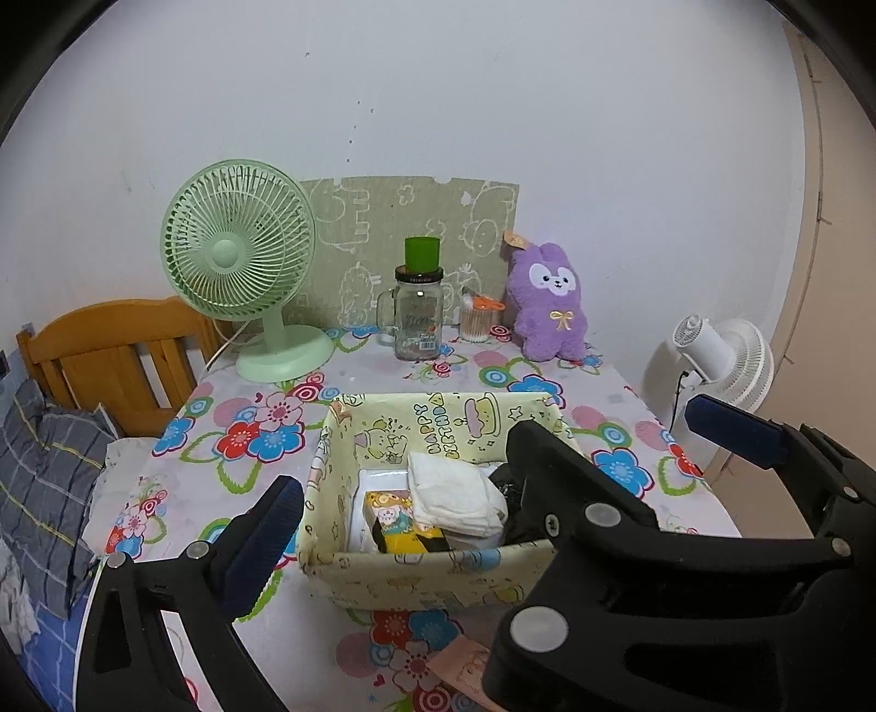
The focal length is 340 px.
Suppose the frame gets spun around a half turn. Would the green desk fan at x=238, y=231 then be to the right or left of the white fan at x=719, y=352?
Right.
Which of the green desk fan at x=238, y=231 or the white fan at x=719, y=352 could the wrist camera touch with a longer straight move?
The white fan.
If the centre marker had to be moved to sit on the green desk fan at x=238, y=231, should the marker go left or right?
Left.
Making a two-panel strip of the white fan at x=719, y=352 and the white cloth pack at x=451, y=495 arranged as they are in the photo, which panel goes on the left, the white fan at x=719, y=352 or the white cloth pack at x=451, y=495?
The white cloth pack.
